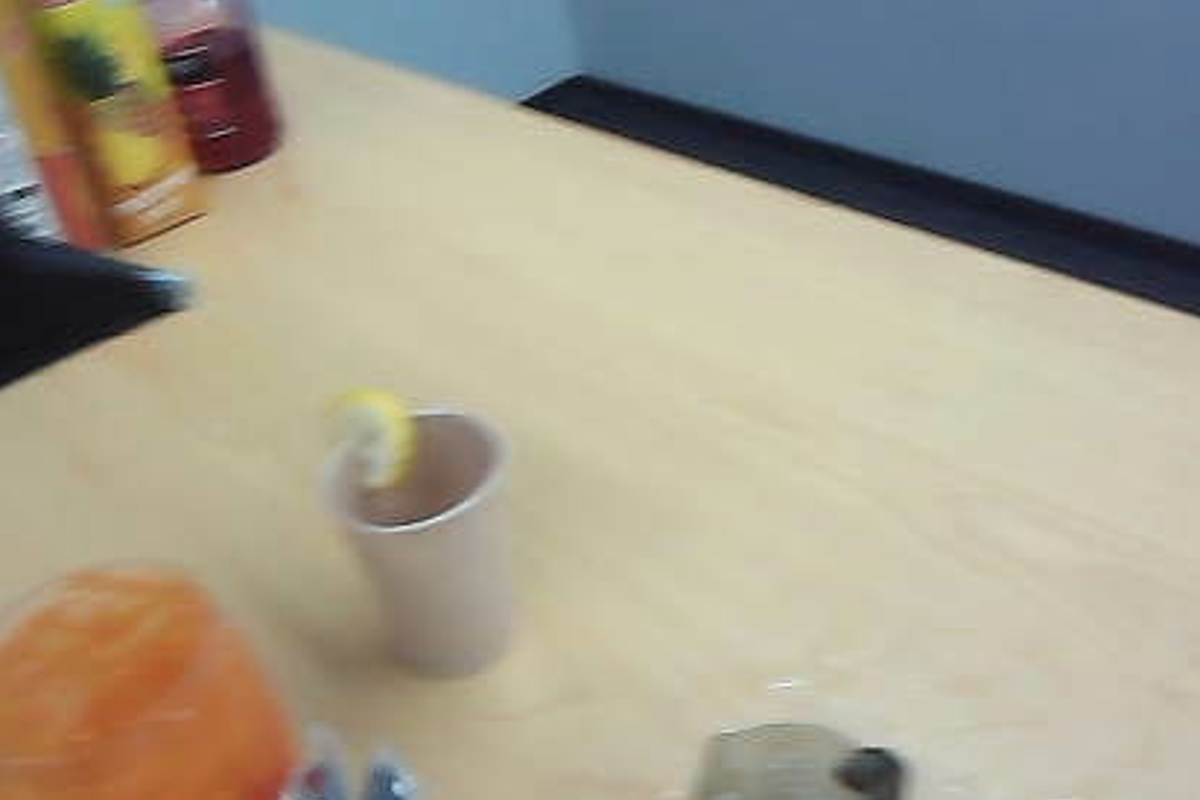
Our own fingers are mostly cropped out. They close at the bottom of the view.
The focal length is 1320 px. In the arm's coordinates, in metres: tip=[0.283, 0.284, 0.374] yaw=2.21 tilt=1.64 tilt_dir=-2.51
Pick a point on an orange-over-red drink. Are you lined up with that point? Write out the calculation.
Orange-over-red drink: pixel (124, 728)
Going straight down, the gripper lands: below the image
Gap right in the image ~ -0.100 m
Gap up in the image ~ 0.153 m
Image right, in the arm's axes = (cos(yaw), sin(yaw)) = (cos(2.21), sin(2.21)) = (-0.597, 0.803)
Image up, in the arm's axes = (-sin(yaw), cos(yaw)) = (-0.803, -0.597)
Move = gap right * image right + gap up * image up = -0.100 * (-0.597, 0.803) + 0.153 * (-0.803, -0.597) = (-0.063, -0.172) m
New position = tip + move = (0.283, 0.284) + (-0.063, -0.172) = (0.220, 0.112) m
Distance to move = sqrt((-0.063)**2 + (-0.172)**2) = 0.183 m
Lined up (within 0.02 m)? 0.183 >= 0.02, so no
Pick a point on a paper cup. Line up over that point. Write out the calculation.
Paper cup: pixel (427, 538)
Going straight down, the gripper lands: below the image
Gap right in the image ~ -0.058 m
Gap up in the image ~ 0.337 m
Image right, in the arm's axes = (cos(yaw), sin(yaw)) = (cos(2.21), sin(2.21)) = (-0.597, 0.803)
Image up, in the arm's axes = (-sin(yaw), cos(yaw)) = (-0.803, -0.597)
Move = gap right * image right + gap up * image up = -0.058 * (-0.597, 0.803) + 0.337 * (-0.803, -0.597) = (-0.236, -0.248) m
New position = tip + move = (0.283, 0.284) + (-0.236, -0.248) = (0.047, 0.036) m
Distance to move = sqrt((-0.236)**2 + (-0.248)**2) = 0.342 m
Already lined up (within 0.02 m)? 0.342 >= 0.02, so no
